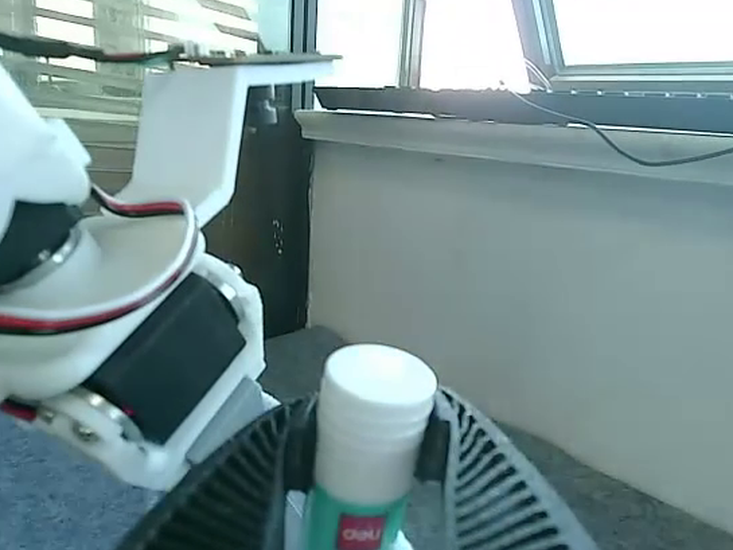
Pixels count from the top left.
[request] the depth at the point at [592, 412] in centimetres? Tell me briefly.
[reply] That's 48.9 cm.
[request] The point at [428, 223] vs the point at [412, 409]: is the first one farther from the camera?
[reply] Yes
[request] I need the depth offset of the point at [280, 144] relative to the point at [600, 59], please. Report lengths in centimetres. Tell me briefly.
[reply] Depth difference is -12.7 cm.
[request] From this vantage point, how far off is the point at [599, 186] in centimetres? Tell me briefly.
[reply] Estimated at 45.8 cm.
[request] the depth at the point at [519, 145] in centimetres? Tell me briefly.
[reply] Estimated at 47.9 cm.
